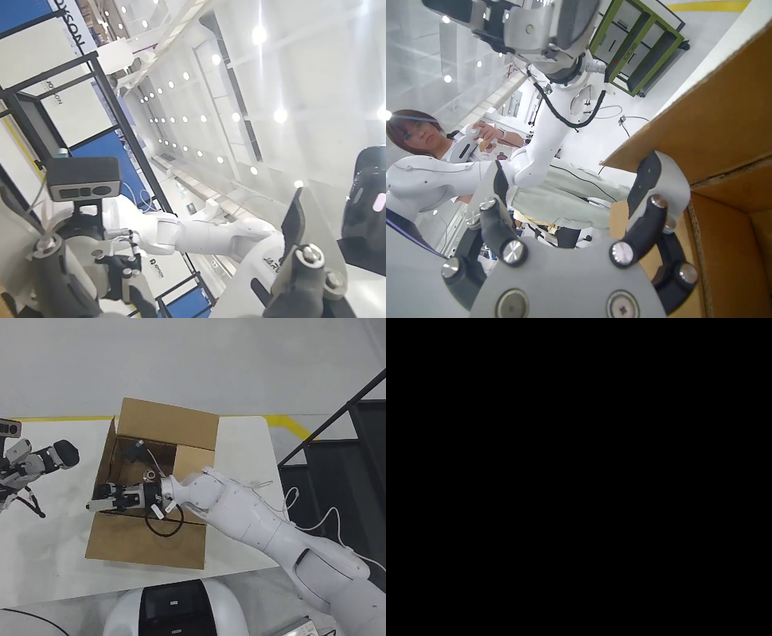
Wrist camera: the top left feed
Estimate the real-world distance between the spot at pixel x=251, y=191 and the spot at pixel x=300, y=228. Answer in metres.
My estimate is 6.903 metres.
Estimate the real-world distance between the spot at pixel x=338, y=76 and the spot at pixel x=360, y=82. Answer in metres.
My estimate is 0.369 metres.
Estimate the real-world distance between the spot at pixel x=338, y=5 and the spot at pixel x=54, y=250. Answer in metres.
My estimate is 5.078 metres.
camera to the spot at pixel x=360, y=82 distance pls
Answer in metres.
Roughly 4.148 metres from the viewpoint.
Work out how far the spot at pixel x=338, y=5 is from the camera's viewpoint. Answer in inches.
Roughly 151.7 inches from the viewpoint.
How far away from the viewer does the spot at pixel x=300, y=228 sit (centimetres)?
Somewhere near 9.5 centimetres.
